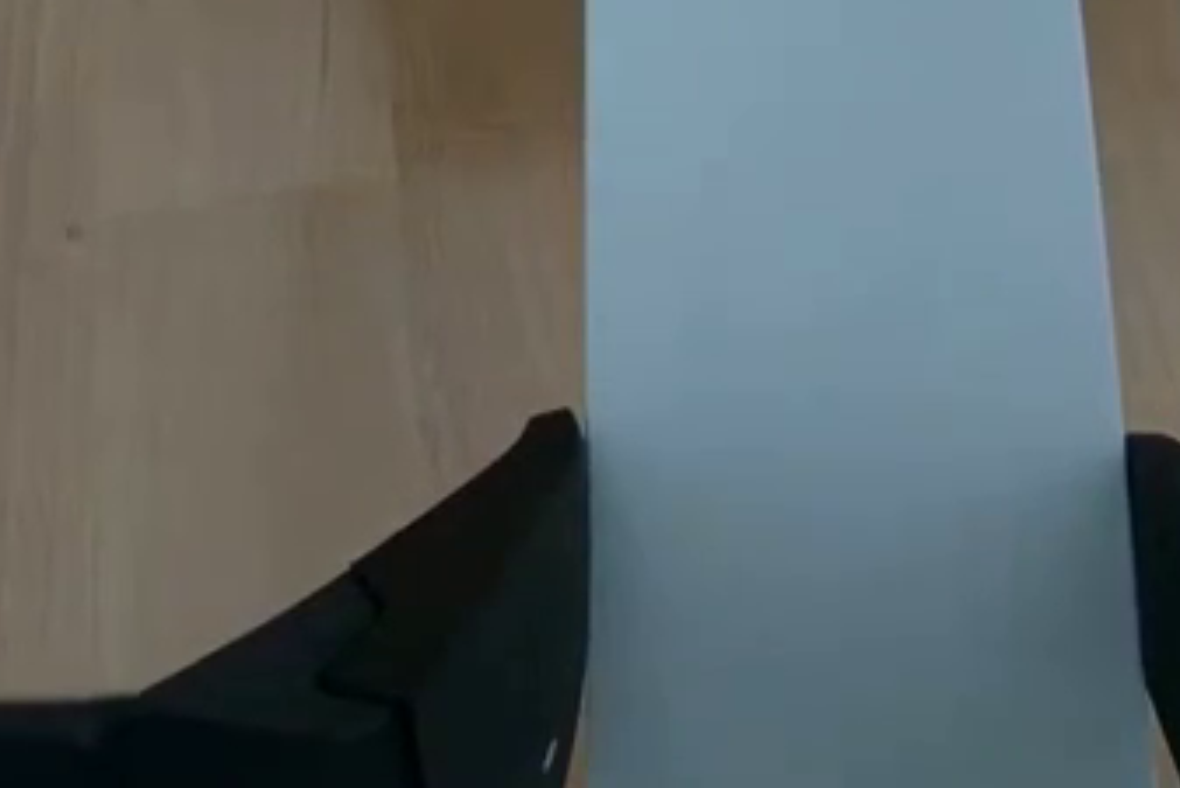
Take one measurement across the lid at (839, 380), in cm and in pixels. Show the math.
Physical span ≈ 5.1 cm
Opposite edges: (585, 385), (1117, 375)
Span in the image = √((1117 - 585)² + (385 - 375)²) = 532 px
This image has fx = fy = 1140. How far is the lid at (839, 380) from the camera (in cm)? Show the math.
Distance = focal length · physical span / span in the image = 1140 · 5.1 / 532 = 10.9 cm
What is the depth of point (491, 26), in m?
0.174
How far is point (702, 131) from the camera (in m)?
0.115
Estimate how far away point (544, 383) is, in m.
0.157
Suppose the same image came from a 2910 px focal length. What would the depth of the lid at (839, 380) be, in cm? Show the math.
Distance = focal length · physical span / span in the image = 2910 · 5.1 / 532 = 27.9 cm
